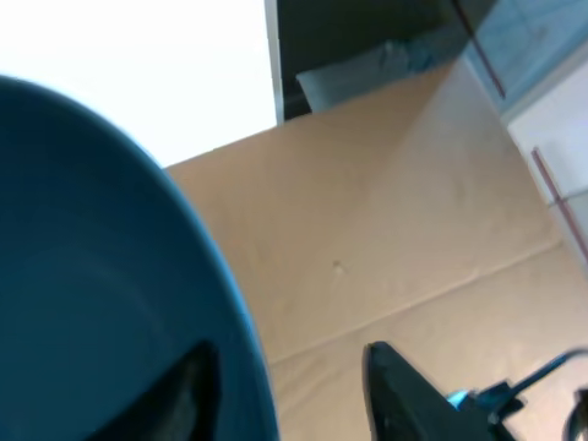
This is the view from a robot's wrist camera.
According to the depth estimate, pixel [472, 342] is 27 inches from the camera.
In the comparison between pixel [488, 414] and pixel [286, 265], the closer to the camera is pixel [488, 414].
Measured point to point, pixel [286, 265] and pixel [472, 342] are 14 inches apart.
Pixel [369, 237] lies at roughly 28 inches from the camera.
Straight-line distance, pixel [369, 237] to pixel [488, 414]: 18 inches.
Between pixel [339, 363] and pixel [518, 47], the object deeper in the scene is pixel [518, 47].
